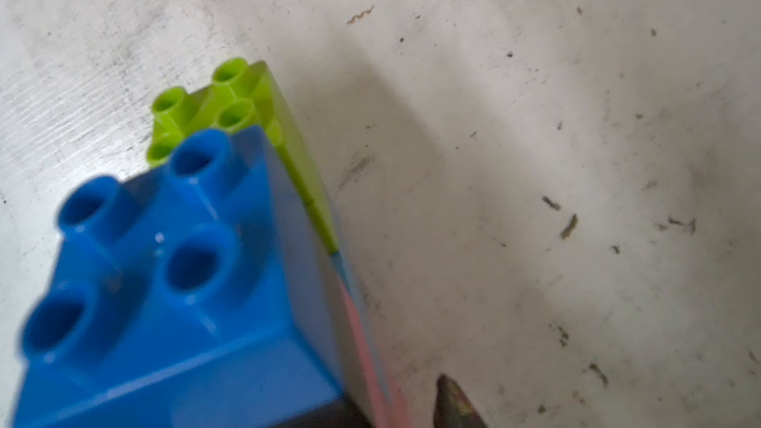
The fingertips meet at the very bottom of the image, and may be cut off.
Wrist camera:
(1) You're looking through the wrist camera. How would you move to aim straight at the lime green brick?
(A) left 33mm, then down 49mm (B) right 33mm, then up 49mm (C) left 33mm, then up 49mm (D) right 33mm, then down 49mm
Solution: (C)
